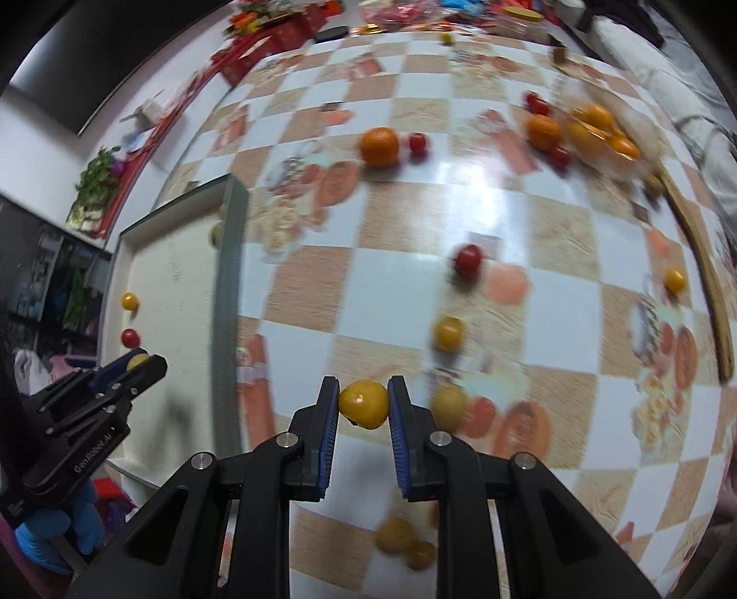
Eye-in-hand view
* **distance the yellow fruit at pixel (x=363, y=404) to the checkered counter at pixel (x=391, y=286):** 4.2 inches
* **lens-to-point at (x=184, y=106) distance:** 43.1 inches
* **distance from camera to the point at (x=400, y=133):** 9.0 inches
